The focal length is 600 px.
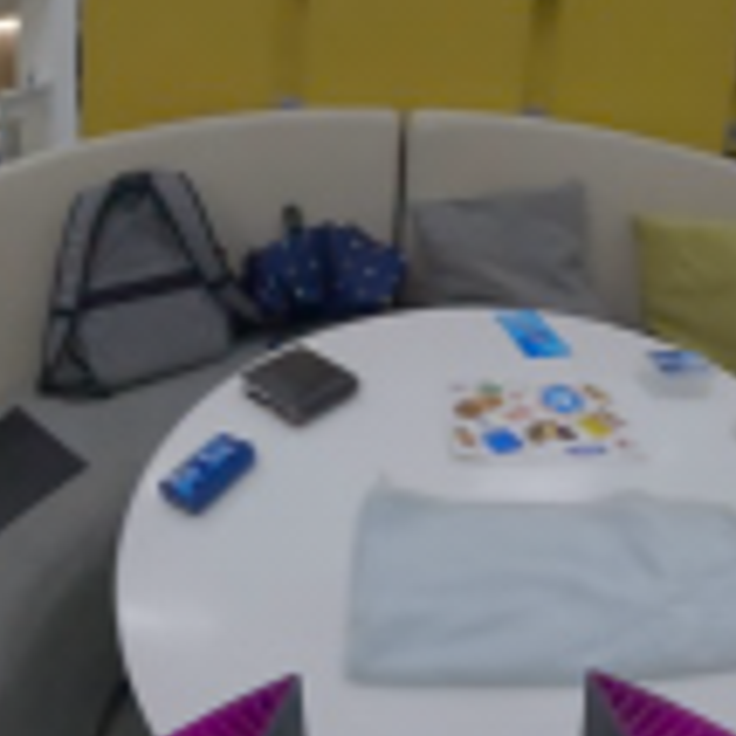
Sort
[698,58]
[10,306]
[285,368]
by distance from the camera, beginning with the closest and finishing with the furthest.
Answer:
[285,368], [10,306], [698,58]

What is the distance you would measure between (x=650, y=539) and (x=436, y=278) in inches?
38.68

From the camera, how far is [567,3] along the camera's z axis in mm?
1294

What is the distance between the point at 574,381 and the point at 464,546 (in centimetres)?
32.8

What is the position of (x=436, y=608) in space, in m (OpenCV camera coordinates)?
(0.050, 0.183, 0.434)

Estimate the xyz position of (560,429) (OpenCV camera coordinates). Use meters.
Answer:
(0.214, 0.066, 0.646)

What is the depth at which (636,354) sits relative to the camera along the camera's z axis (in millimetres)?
798

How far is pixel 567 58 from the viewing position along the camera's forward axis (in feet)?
4.522

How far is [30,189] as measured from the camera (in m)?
1.103

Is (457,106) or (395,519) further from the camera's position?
(457,106)

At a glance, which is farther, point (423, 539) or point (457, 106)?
point (457, 106)

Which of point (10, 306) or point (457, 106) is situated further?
point (457, 106)

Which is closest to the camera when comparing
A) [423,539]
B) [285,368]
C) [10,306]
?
[423,539]

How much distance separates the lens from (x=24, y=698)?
2.117 feet

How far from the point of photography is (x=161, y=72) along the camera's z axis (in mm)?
1382

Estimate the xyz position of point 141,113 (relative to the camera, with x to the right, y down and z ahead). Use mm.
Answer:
(-624, -700, 1436)

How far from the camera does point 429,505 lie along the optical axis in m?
0.544

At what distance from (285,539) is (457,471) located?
18.7 cm

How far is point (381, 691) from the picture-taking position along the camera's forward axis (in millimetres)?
384

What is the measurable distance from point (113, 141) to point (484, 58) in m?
0.915

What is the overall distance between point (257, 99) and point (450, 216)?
23.81 inches

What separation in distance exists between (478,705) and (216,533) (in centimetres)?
27.5

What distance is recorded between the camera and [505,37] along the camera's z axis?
1352mm
